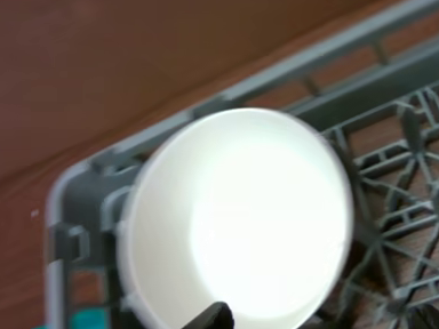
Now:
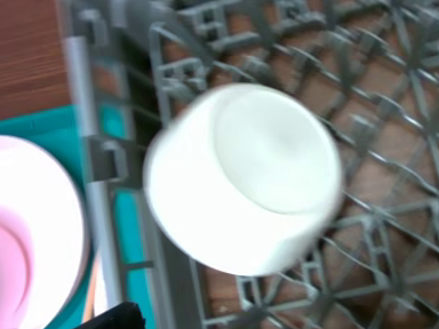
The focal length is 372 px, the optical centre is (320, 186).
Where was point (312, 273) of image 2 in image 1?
out of view
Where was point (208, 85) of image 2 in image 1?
hidden
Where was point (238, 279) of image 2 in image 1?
out of view
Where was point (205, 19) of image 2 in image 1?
hidden
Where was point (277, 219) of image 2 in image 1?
out of view
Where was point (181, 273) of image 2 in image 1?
out of view
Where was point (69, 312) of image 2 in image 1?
out of view
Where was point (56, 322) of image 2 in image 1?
out of view
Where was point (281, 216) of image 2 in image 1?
out of view
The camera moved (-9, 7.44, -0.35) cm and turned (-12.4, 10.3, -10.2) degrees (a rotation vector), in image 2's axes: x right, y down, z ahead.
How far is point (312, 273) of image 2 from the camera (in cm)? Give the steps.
Match in image 1: out of view, so can't triangulate
Depth by eye ≈ 28.4 cm
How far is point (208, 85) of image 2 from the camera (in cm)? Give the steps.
Match in image 1: hidden, so can't triangulate
Depth by eye ≈ 31.7 cm
